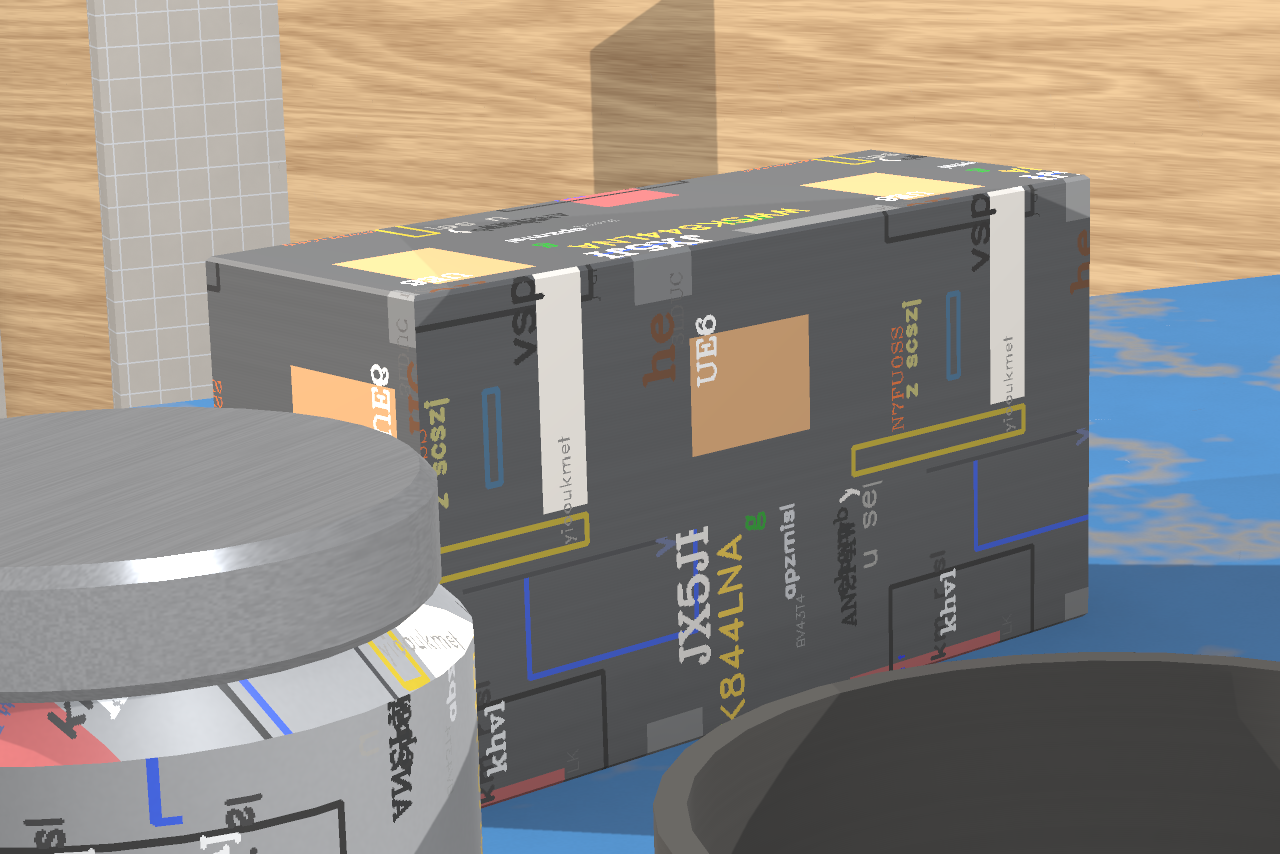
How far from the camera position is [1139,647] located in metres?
0.63

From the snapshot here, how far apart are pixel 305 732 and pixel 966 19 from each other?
3.55 meters

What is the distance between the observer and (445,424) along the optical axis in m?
0.53

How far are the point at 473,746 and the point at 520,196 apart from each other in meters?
3.89

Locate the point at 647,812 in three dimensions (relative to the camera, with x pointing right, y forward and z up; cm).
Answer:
(0.1, 54.7, -6.7)

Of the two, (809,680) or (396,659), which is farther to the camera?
(809,680)

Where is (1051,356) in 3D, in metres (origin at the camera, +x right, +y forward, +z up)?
(0.084, 0.634, 0.014)

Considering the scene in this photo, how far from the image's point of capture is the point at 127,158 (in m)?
3.20

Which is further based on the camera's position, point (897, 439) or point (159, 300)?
point (159, 300)

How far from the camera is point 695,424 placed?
1.871 feet

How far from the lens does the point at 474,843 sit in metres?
0.36

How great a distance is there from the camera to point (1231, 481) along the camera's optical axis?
76.3 centimetres

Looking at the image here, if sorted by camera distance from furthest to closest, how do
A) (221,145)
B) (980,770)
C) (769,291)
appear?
(221,145) > (769,291) > (980,770)

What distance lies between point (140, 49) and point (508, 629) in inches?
106.78

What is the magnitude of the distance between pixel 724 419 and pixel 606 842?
86 mm

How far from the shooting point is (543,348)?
1.782ft

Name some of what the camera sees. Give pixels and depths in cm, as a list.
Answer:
- box [708,430]: 57.3 cm

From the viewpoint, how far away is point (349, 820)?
0.34 metres
